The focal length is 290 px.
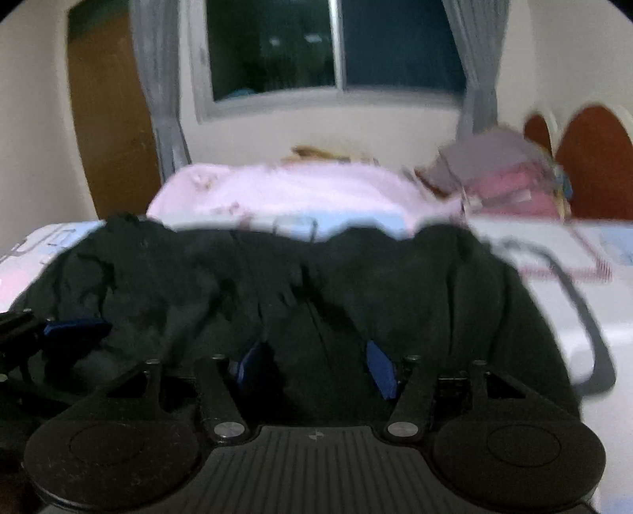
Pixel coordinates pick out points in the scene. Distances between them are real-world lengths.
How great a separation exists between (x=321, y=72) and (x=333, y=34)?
0.843ft

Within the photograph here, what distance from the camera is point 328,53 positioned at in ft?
4.429

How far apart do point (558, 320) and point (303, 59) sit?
5.767ft

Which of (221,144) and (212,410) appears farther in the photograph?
(221,144)

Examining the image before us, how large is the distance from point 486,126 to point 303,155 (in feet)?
3.533

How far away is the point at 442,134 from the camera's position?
149.5cm

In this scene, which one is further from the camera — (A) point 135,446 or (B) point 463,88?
(B) point 463,88

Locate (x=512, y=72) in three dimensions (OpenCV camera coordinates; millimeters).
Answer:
(1157, -1187, 1158)

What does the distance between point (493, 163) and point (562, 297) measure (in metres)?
1.046

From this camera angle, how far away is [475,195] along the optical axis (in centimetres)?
101.9

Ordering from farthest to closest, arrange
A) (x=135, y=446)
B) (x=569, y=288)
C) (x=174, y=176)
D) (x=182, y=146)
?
(x=182, y=146), (x=174, y=176), (x=569, y=288), (x=135, y=446)

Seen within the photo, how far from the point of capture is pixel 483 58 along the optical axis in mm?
1123

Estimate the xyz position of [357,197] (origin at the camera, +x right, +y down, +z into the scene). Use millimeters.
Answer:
(81, -153, 585)

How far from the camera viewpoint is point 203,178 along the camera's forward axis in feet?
3.240

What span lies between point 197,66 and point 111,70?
26.10 inches

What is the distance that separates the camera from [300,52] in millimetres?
1355

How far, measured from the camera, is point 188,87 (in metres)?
1.446

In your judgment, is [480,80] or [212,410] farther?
[480,80]

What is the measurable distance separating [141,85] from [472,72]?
192.4 cm

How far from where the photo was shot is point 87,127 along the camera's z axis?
4.921 ft

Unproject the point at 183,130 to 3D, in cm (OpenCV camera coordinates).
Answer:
(-85.9, -91.0, 159.4)

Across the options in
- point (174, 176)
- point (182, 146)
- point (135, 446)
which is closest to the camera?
point (135, 446)

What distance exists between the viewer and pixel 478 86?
1.228 meters
